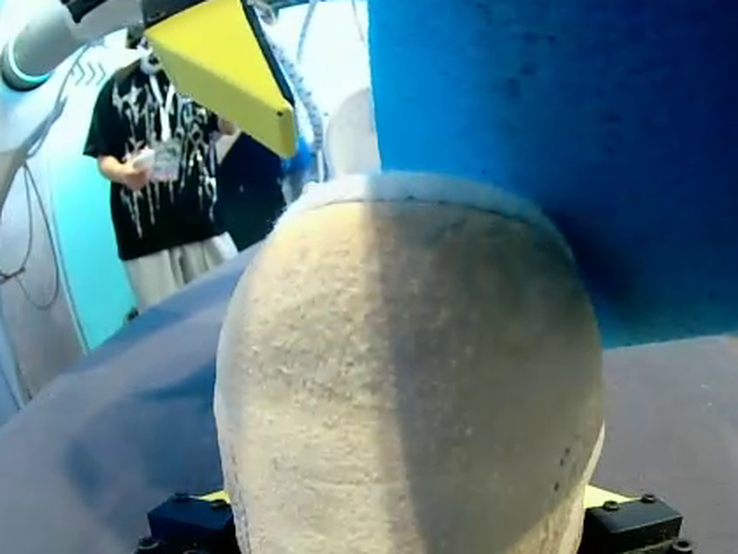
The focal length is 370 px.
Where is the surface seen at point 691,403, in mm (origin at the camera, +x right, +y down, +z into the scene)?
(205, 72, 159)

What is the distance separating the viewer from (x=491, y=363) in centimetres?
4.8

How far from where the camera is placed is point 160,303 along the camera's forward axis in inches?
16.79

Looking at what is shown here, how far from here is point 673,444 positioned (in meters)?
0.13

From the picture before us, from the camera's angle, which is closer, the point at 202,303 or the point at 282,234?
the point at 282,234

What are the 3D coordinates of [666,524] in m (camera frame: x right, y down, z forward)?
(0.065, 0.052, 0.048)

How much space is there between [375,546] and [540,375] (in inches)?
1.39

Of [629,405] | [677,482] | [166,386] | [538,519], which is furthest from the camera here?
[166,386]

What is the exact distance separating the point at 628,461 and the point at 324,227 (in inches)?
7.03

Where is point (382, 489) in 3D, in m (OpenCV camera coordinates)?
(0.001, 0.029, 0.045)

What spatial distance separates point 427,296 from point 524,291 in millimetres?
14

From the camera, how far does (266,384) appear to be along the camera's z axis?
0.06 metres

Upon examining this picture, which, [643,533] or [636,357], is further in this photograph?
[636,357]

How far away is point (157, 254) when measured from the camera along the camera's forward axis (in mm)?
963

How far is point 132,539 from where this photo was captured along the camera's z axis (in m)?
0.11

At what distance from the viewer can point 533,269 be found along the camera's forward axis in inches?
2.01

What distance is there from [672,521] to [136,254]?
1176mm

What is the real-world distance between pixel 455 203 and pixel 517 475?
0.04 m

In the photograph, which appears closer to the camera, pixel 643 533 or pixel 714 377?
pixel 643 533

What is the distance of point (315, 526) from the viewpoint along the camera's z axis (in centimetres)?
4.7

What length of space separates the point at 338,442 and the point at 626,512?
0.07m

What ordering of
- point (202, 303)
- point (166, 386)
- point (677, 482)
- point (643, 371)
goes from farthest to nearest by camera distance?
1. point (202, 303)
2. point (166, 386)
3. point (643, 371)
4. point (677, 482)

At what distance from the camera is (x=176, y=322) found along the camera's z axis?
0.36 metres
